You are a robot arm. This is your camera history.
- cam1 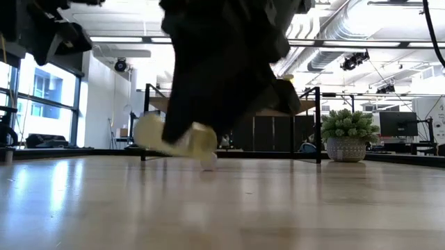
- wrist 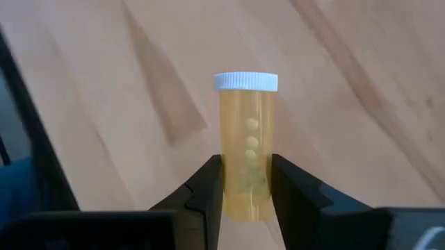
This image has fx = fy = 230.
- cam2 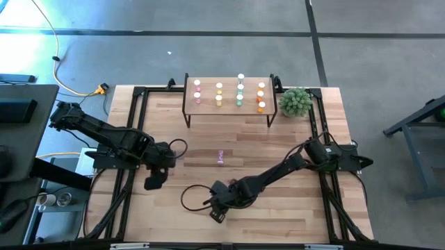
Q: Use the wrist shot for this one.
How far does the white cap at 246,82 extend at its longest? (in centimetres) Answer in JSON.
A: {"result_cm": 2.6}
